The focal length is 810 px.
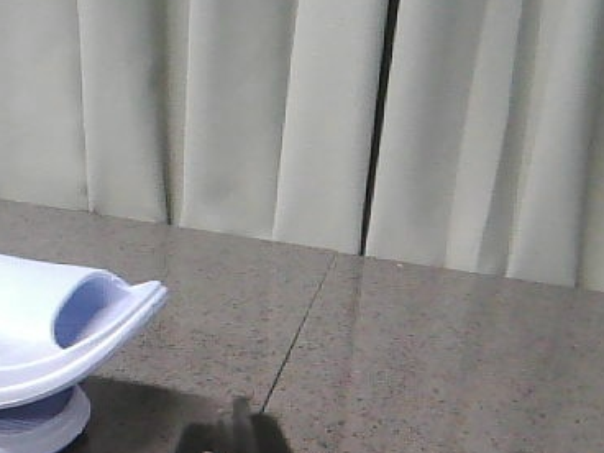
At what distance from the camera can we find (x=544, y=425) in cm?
53.3

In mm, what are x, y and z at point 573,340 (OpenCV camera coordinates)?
(210, 90, 659)

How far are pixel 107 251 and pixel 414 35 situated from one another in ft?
1.099

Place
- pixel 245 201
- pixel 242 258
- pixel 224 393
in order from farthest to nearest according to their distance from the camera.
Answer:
pixel 245 201 → pixel 242 258 → pixel 224 393

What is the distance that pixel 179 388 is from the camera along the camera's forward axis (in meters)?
0.526

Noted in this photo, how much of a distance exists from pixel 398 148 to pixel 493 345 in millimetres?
212

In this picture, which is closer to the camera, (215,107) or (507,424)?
(507,424)

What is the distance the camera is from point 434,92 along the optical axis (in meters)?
0.737

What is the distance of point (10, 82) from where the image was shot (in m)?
0.810

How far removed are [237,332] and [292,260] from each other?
0.535 ft

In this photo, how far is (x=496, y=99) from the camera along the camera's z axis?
2.406ft

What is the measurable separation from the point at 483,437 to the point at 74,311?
0.859 feet

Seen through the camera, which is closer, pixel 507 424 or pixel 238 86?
pixel 507 424

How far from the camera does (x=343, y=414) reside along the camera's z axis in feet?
1.699

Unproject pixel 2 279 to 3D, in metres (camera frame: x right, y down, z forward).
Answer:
(-0.168, 0.030, 0.440)

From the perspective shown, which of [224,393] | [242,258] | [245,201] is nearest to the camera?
[224,393]

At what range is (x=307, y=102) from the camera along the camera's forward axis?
76.4 centimetres

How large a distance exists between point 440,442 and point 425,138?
328mm

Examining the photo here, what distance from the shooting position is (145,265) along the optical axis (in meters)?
0.721

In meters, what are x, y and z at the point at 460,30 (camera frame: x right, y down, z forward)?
(0.133, -0.167, 0.721)

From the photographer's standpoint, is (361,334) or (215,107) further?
(215,107)

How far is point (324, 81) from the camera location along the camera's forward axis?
2.471 feet

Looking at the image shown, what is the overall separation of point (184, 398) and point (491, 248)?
14.72 inches
